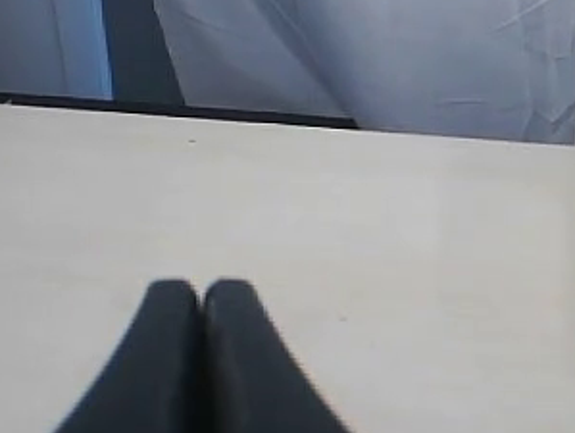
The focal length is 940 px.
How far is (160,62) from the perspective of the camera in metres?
1.083

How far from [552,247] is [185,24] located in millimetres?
526

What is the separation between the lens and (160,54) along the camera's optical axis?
107.6 centimetres

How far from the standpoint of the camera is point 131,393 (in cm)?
8.9

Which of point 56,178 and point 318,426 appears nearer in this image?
point 318,426

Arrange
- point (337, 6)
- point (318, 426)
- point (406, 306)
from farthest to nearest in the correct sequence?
1. point (337, 6)
2. point (406, 306)
3. point (318, 426)

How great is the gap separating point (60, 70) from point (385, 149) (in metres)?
0.588

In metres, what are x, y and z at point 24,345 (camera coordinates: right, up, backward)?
(-0.154, -0.075, -0.556)

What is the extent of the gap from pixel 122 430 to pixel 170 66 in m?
1.021

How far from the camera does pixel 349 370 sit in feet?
1.789

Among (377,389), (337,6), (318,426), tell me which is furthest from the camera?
(337,6)

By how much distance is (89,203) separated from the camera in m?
0.664

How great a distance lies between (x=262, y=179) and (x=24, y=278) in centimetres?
18.5

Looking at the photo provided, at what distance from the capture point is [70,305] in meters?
0.583

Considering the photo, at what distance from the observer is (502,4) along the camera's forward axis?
0.827 meters

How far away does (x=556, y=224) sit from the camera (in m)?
0.650

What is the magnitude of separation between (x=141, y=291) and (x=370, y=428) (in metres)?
0.165

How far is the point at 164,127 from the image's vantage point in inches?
29.29

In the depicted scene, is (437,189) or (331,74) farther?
(331,74)

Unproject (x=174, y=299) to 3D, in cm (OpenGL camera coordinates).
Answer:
(-1.3, -1.0, -11.1)

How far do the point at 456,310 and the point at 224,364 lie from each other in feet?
1.646

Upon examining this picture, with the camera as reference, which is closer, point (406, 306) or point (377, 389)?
point (377, 389)

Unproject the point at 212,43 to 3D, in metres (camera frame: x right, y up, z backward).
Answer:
(-0.082, 0.190, -1.028)
